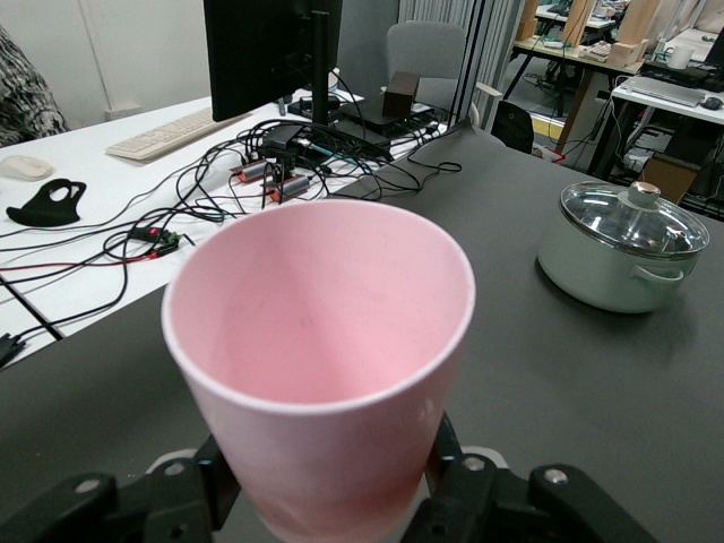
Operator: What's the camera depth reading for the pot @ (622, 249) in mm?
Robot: It's roughly 659 mm from the lens.
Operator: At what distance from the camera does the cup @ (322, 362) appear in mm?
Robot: About 160 mm from the camera.
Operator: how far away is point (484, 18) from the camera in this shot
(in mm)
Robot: Looks like 1134 mm.
